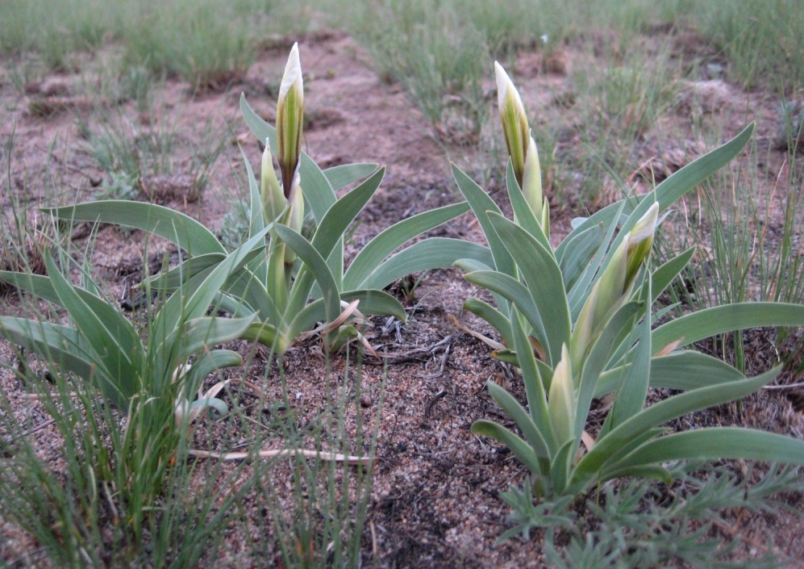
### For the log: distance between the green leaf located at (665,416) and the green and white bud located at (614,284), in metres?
They're about 0.057m apart.

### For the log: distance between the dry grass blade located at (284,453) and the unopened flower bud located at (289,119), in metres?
They're about 0.158m apart.

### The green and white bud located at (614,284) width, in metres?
Somewhere near 0.014m.

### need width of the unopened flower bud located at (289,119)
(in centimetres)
Approximately 1.2cm.

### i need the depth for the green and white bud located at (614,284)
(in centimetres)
33.9cm, roughly.

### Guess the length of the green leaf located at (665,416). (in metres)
Approximately 0.087m.

